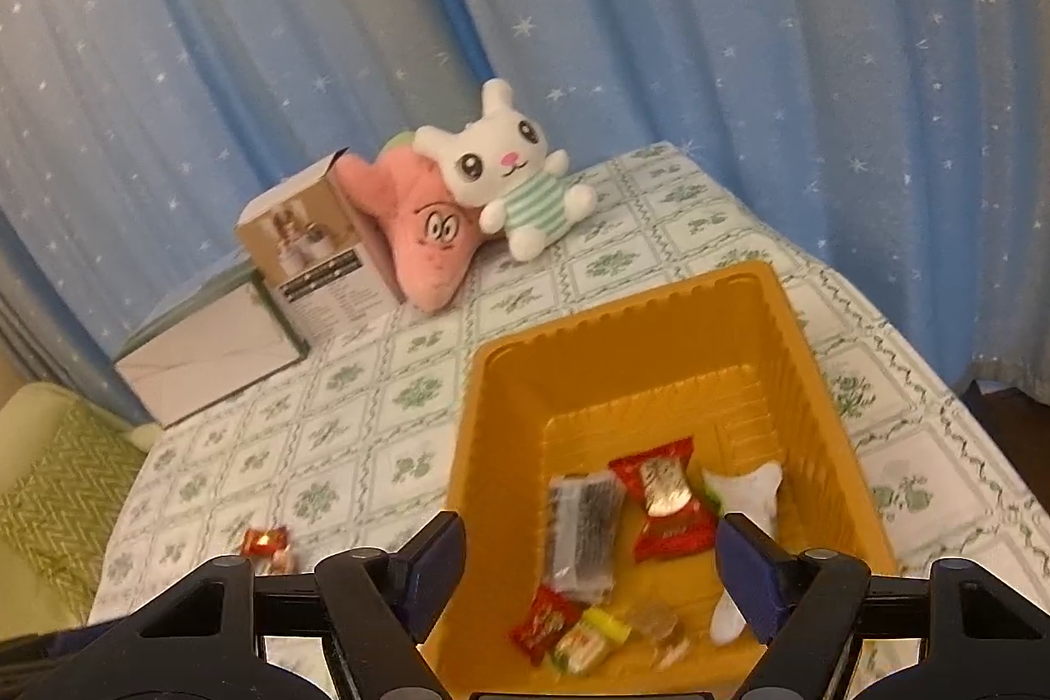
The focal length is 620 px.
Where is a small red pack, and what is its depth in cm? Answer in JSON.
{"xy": [681, 523], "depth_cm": 32.6}
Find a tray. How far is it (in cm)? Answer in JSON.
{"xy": [708, 359], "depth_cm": 43.1}
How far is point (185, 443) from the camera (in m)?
0.670
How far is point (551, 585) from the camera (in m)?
0.325
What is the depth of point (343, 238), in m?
0.651
